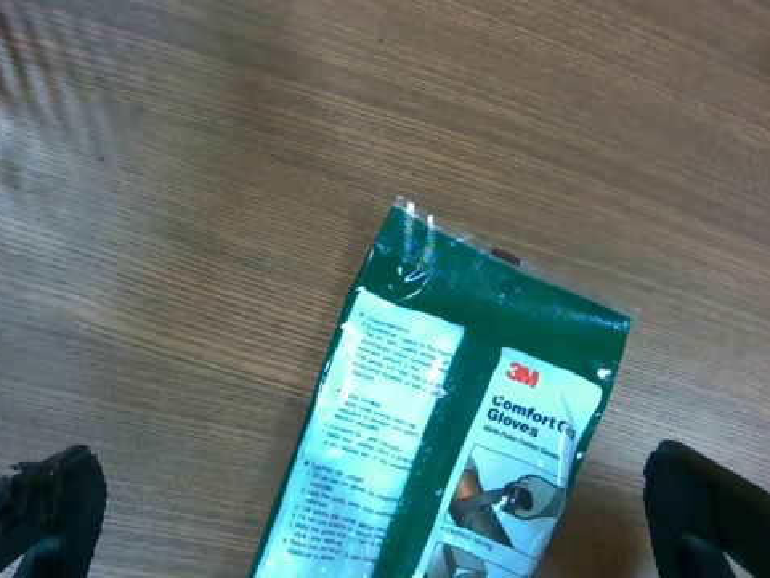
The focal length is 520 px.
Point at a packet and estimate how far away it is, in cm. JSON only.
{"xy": [457, 421], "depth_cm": 23.5}
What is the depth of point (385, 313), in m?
0.234
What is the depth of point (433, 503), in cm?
23.3
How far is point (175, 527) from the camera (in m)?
0.222
